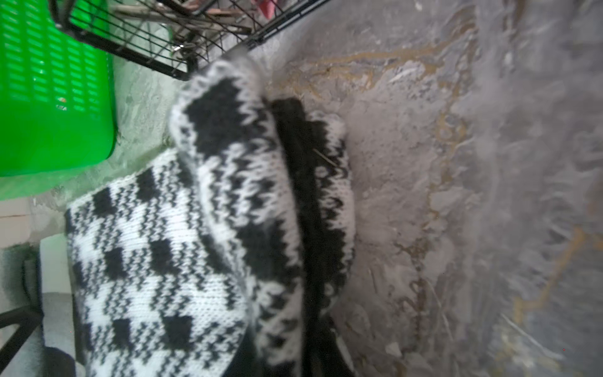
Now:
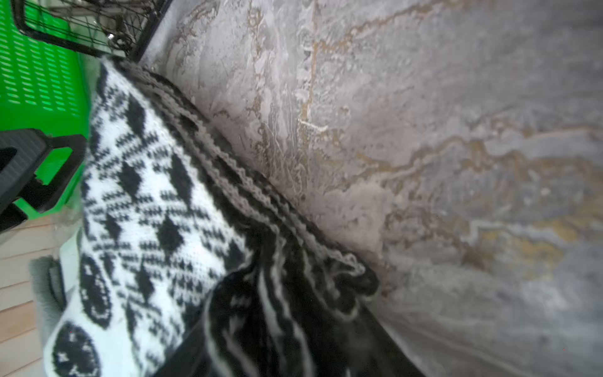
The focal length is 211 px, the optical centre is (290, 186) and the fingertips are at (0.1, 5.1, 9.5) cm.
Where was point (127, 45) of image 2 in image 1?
[193, 58]
